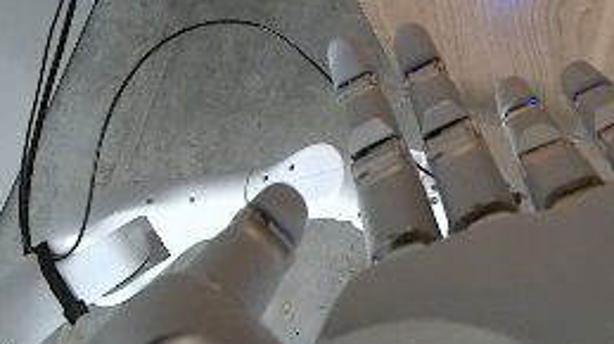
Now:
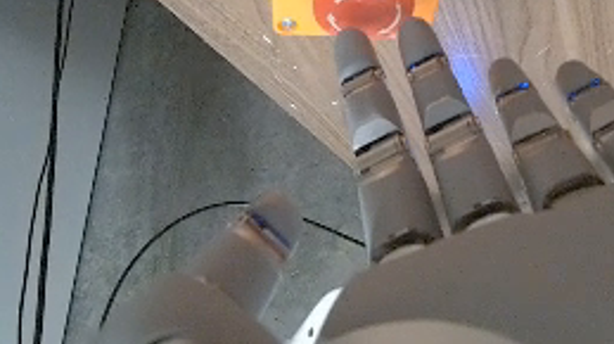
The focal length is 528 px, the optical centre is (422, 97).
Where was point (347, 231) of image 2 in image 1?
hidden
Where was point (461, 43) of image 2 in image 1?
out of view
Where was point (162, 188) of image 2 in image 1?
out of view
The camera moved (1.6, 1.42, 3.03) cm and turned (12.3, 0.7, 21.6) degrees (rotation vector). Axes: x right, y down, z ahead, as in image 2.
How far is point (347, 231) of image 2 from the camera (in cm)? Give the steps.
In image 1: hidden, so can't triangulate
Depth ≈ 96.3 cm
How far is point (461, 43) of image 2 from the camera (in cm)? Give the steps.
In image 1: out of view, so can't triangulate
Depth ≈ 36.6 cm
